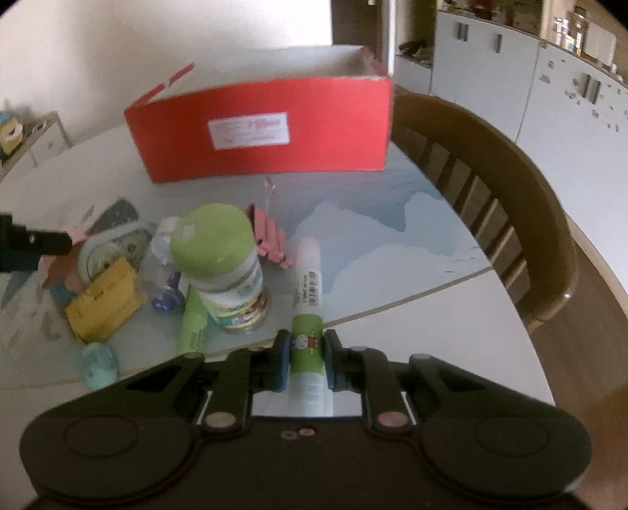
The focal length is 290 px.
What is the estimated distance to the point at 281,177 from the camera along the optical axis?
30.1 cm

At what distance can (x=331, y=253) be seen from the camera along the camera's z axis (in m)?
0.230

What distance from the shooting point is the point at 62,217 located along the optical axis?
12.13 inches

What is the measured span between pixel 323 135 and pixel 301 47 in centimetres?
22.0

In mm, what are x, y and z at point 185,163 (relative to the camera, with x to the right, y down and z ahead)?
(-139, -117, 295)

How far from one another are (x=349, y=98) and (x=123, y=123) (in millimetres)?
1259

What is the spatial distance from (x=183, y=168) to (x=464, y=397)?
33.5 centimetres

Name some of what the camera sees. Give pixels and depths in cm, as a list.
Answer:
- green-and-white glue stick [308, 306]: 14.7 cm
- green-lidded jar [223, 267]: 13.6 cm
- red box [267, 133]: 26.5 cm
- wooden chair [491, 204]: 34.8 cm

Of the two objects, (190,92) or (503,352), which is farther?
(190,92)

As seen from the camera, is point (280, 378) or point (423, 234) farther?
point (423, 234)

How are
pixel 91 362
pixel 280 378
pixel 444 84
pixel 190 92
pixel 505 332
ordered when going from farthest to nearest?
pixel 444 84 > pixel 190 92 > pixel 505 332 > pixel 91 362 > pixel 280 378

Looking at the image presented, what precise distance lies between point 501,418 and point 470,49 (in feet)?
7.687

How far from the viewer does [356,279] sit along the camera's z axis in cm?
21.3

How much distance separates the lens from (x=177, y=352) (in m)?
0.169

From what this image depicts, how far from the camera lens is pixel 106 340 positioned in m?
0.188

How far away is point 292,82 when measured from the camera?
21.7 centimetres

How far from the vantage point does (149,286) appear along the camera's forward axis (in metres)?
0.188

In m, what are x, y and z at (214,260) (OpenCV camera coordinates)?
(-0.044, -0.003, 0.133)
